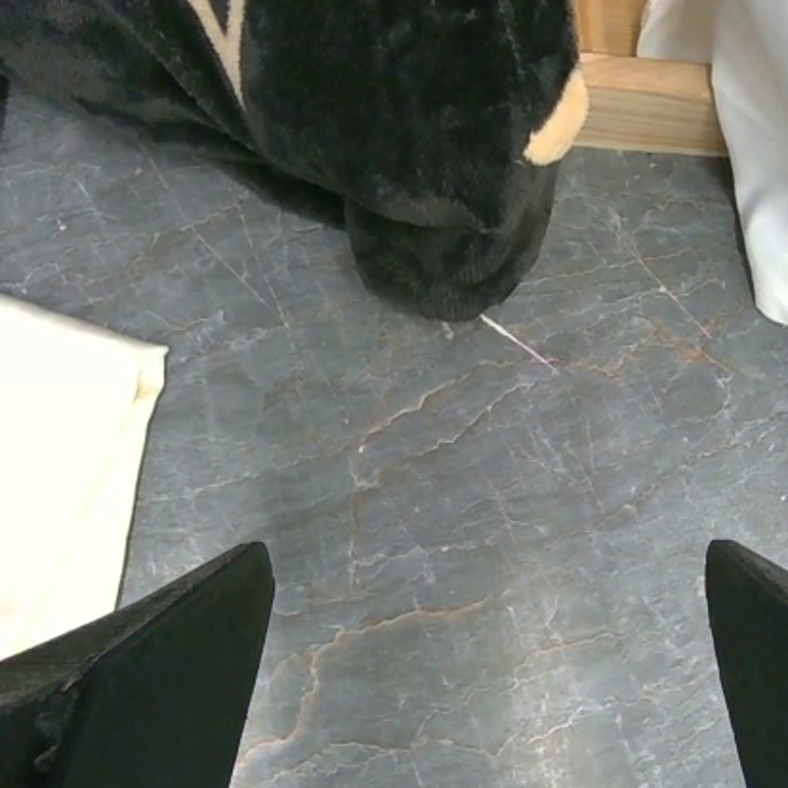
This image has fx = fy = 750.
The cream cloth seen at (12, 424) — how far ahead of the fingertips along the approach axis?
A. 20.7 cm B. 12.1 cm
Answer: B. 12.1 cm
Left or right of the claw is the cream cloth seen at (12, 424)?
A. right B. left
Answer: B. left
